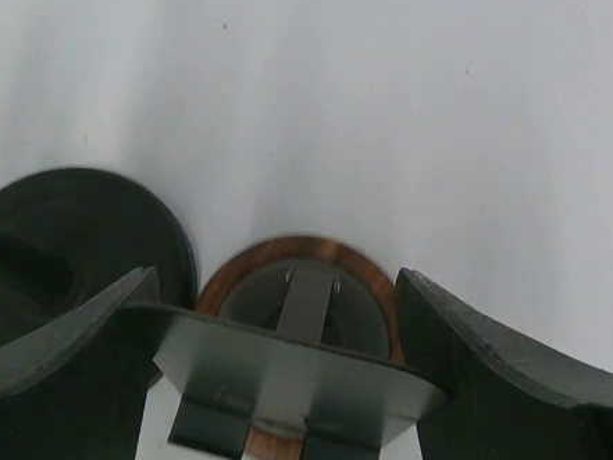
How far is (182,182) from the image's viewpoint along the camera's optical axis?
0.836 ft

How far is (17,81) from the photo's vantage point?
0.896 feet

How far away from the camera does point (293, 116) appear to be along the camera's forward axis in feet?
0.873

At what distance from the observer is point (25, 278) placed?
192mm

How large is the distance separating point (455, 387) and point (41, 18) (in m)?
0.291

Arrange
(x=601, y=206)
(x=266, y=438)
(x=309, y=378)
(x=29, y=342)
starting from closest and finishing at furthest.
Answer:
(x=29, y=342) < (x=309, y=378) < (x=266, y=438) < (x=601, y=206)

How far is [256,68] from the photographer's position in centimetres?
27.5

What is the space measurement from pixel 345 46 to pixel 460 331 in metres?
0.213

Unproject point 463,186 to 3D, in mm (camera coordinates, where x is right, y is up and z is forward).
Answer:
(72, 20, 254)

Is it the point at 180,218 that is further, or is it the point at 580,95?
the point at 580,95

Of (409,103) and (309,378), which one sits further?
(409,103)

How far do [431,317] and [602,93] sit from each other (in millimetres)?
214

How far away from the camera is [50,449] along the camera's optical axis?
78 millimetres

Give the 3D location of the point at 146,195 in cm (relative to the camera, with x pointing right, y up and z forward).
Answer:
(-7.1, 1.5, 23.8)

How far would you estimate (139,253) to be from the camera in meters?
0.226

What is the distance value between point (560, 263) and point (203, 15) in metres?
0.215

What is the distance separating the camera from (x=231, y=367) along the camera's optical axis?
0.120m

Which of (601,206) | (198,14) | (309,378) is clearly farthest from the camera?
(198,14)

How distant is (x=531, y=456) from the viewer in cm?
6.9

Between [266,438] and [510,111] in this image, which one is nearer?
[266,438]

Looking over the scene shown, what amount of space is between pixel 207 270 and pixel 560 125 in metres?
0.181

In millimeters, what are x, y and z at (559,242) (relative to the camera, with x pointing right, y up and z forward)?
(112, -5, 246)

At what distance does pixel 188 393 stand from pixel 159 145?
5.57 inches
